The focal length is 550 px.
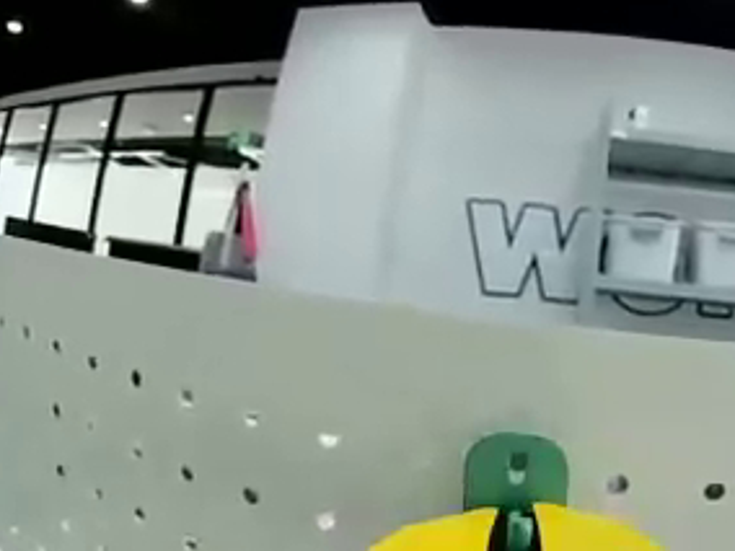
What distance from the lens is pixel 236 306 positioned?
162 millimetres

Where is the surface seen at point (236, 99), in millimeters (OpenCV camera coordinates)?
(-982, -1219, 3711)

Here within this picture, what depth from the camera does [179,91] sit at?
394.8 centimetres

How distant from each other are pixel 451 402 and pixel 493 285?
2.465 meters

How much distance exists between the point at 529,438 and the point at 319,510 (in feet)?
0.218

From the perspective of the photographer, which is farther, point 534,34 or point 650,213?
point 534,34

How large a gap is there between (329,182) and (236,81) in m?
1.636

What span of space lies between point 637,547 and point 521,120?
2689 mm

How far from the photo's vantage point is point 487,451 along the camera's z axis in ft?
0.402

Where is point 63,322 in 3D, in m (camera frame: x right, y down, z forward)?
(-0.124, 0.019, 0.196)

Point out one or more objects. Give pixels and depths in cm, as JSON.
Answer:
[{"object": "green hook", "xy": [513, 472], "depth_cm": 11.9}, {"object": "white pegboard", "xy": [143, 469], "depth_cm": 17.6}]

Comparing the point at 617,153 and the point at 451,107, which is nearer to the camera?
the point at 617,153

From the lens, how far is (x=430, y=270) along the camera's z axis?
265.3 centimetres

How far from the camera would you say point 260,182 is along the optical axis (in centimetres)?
277.2

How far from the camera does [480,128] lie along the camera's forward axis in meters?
2.619

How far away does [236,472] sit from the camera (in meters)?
0.160

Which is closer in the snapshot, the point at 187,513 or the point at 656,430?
the point at 656,430

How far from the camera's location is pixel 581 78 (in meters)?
2.453
